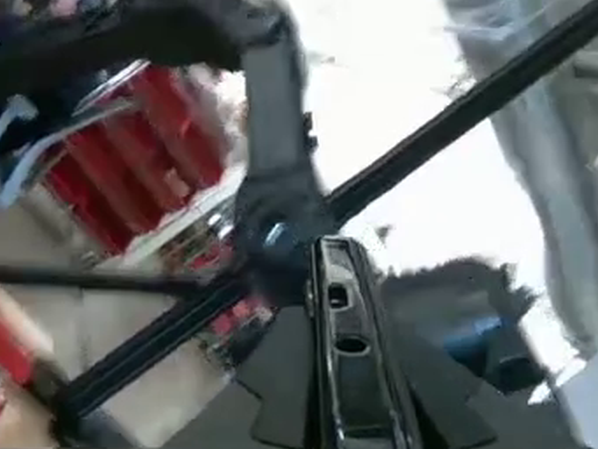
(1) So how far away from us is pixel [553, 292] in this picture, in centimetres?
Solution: 329.9
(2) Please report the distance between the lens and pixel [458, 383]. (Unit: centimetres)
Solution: 7.4
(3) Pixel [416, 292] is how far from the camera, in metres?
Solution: 0.273
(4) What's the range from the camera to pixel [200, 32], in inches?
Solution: 16.1
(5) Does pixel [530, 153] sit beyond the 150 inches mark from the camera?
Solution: Nope.
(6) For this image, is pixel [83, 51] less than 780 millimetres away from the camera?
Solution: Yep.
